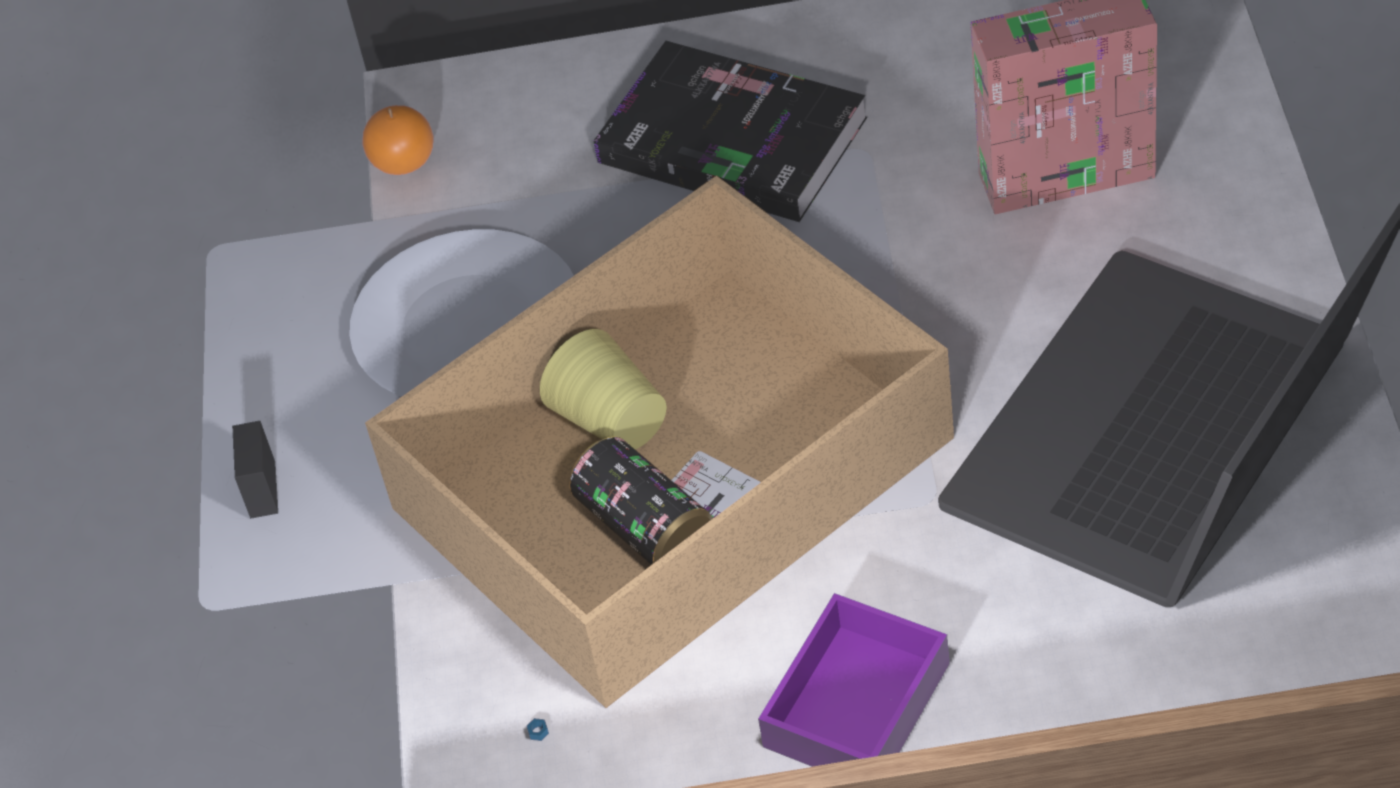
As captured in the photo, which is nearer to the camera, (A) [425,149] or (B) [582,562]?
(B) [582,562]

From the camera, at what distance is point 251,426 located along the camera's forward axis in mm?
2514

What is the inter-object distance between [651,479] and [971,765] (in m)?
0.422

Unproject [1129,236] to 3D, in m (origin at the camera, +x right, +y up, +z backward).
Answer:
(0.397, 0.146, -2.623)

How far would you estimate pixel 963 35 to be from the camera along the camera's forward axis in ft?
9.256

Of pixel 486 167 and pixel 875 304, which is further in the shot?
pixel 486 167

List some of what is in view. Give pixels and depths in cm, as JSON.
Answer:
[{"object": "cup", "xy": [602, 389], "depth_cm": 247.2}, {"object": "tray", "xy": [854, 686], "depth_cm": 233.2}]

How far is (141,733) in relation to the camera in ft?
11.467

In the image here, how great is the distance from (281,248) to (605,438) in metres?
0.467

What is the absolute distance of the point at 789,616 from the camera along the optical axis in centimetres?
238.9

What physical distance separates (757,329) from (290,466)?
0.441 m

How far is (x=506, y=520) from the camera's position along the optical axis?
8.155 ft

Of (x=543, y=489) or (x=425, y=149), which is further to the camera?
(x=425, y=149)

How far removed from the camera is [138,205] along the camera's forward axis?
13.445 feet

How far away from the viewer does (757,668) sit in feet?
7.737

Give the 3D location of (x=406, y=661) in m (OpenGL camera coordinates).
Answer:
(-0.249, -0.227, -2.404)

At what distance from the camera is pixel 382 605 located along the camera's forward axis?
11.746 ft

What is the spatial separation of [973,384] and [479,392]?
439mm
